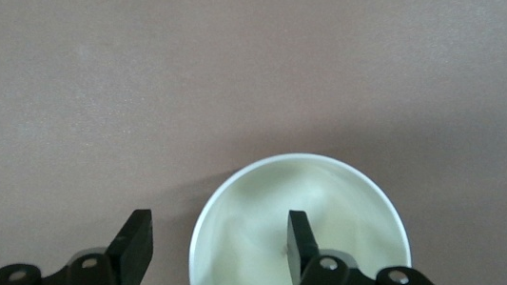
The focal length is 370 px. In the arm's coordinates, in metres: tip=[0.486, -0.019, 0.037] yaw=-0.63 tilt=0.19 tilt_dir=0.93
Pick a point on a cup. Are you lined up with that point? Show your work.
Cup: at (240, 271)
Going straight down, the gripper lands at: (221, 228)
Error right in the image: about 0.010 m
Error up in the image: about -0.022 m
Image right, in the arm's axes = (cos(yaw), sin(yaw)) = (cos(-0.63), sin(-0.63)) = (0.808, -0.589)
Image up, in the arm's axes = (-sin(yaw), cos(yaw)) = (0.589, 0.808)
Move = error right * image right + error up * image up = 0.010 * (0.808, -0.589) + (-0.022) * (0.589, 0.808) = (-0.005, -0.024) m
Goal = tip + move = (0.486, -0.019) + (-0.005, -0.024) = (0.481, -0.043) m
Distance to move = sqrt((-0.005)^2 + (-0.024)^2) = 0.025 m
Lined up (within 0.02 m)? 0.025 >= 0.02, so no
